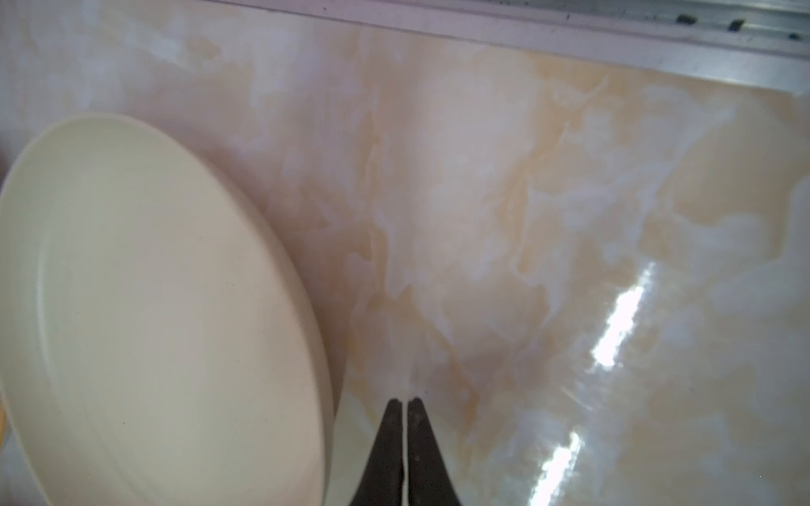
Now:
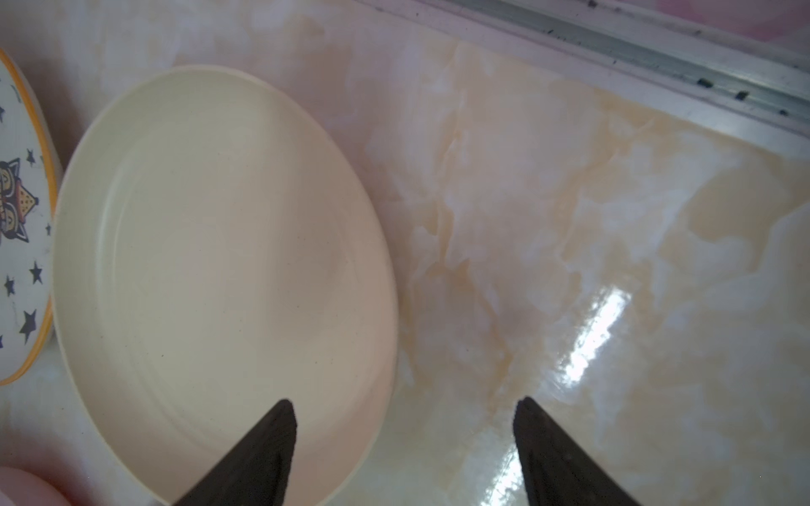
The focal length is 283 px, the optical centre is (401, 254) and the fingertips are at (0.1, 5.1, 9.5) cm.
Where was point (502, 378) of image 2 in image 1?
[470, 422]
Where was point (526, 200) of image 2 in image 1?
[465, 204]
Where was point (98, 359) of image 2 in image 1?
[64, 434]
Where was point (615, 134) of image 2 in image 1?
[561, 105]
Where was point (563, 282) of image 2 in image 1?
[525, 299]
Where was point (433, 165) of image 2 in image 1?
[356, 179]
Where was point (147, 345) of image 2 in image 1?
[108, 414]
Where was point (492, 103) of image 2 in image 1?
[409, 94]
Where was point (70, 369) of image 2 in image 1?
[25, 451]
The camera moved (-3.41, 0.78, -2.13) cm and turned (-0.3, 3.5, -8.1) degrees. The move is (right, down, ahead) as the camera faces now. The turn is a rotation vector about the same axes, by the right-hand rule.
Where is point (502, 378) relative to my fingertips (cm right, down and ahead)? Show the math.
Same point in image 1: (470, 422)
Lens distortion: small
Corrected for the turn = (470, 422) rotated by (0.3, -3.5, 8.1) degrees = (428, 425)
Parallax in x = 428 - 502 = -74 px
Pixels from centre = 428 - 401 = 27 px
Depth = (focal length × move right - pixels from centre × move ahead) / parallax = (283 × (-3.41) - 27 × (-2.13)) / (-74) = (-965.03 - (-57.51)) / (-74) = -907.52 / (-74) = 12.3 cm
Right of the camera ≈ 4.4 cm
Down from the camera ≈ 5.0 cm
From the fingertips = (right, down, depth) - fingertips = (4.4, 5.0, 12.3) - (0.1, 5.1, 9.5) = (4.3, -0.1, 2.8) cm
Between the fingers? no
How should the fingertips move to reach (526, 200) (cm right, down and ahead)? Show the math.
Same point in image 1: (465, 204)
Lens distortion: small
Corrected for the turn = (465, 204) rotated by (0.3, -3.5, 8.1) degrees = (454, 211)
Parallax in x = 454 - 526 = -72 px
Pixels from centre = 454 - 401 = 53 px
Depth = (focal length × move right - pixels from centre × move ahead) / parallax = (283 × (-3.41) - 53 × (-2.13)) / (-72) = (-965.03 - (-112.89)) / (-72) = -852.14 / (-72) = 11.8 cm
Right of the camera ≈ 5.2 cm
Down from the camera ≈ -2.1 cm
From the fingertips = (right, down, depth) - fingertips = (5.2, -2.1, 11.8) - (0.1, 5.1, 9.5) = (5.1, -7.2, 2.3) cm
Between the fingers? no
